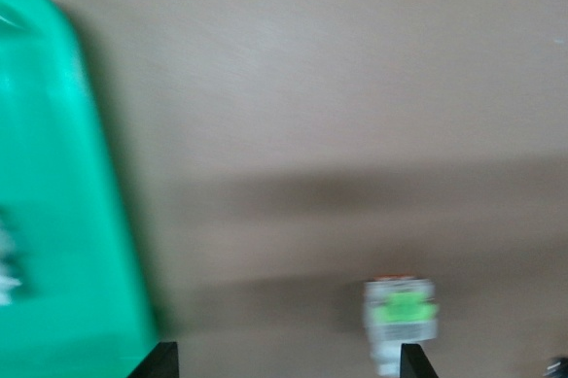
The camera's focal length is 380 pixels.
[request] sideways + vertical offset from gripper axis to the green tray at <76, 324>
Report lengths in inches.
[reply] left by 6.1 and down by 1.0
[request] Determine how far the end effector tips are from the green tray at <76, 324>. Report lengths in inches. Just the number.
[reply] 7.1
